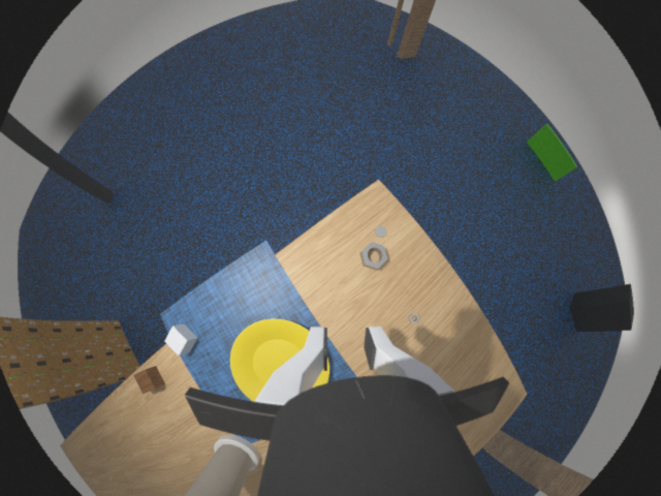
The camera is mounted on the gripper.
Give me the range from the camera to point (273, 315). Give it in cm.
33.3
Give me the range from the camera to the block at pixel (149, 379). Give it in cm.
25.4
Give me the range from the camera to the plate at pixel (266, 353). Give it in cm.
31.5
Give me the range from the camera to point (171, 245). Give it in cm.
110.2
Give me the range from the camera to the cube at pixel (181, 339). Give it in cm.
27.8
